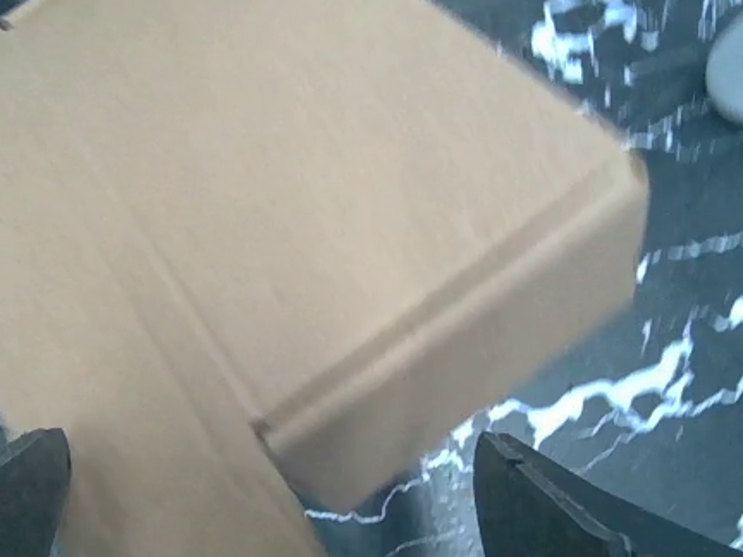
### Where does the box seen at (279, 219) sit laterally compared with the fingertips? Give it in m. Digits only. Count right as positive.
0.003

### What distance along the pointing axis separates the jaws from the box seen at (279, 219)? Give it in m. Digits only.
0.047

